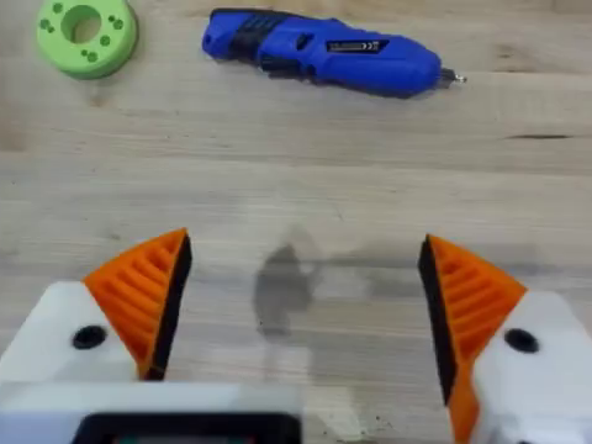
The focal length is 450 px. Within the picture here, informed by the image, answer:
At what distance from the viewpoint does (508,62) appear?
1.324 ft

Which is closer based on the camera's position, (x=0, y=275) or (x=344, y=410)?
(x=344, y=410)

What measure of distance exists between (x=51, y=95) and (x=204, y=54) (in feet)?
0.49

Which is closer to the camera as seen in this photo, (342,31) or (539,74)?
(342,31)

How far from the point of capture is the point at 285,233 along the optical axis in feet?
1.31

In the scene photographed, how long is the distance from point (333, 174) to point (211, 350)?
189 mm

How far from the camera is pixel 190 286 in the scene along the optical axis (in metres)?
0.40

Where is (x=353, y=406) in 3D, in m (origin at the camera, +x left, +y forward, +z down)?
(-0.048, 0.383, 0.156)

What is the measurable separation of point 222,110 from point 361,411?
29.2cm

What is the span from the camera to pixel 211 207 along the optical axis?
406 mm

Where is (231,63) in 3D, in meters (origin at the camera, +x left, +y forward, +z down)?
(0.060, 0.417, -0.148)

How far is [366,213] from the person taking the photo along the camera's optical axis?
39.7cm

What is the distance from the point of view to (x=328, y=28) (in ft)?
1.23

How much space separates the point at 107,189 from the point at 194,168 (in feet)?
0.27

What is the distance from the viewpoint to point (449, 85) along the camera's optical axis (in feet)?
1.33

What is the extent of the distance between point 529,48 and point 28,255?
19.34 inches

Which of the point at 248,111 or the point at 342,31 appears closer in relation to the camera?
the point at 342,31

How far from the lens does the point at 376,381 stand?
384mm

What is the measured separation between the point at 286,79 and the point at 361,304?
214 mm

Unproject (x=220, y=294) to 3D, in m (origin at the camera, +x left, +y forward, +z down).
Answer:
(0.067, 0.399, 0.064)

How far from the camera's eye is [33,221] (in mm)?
414
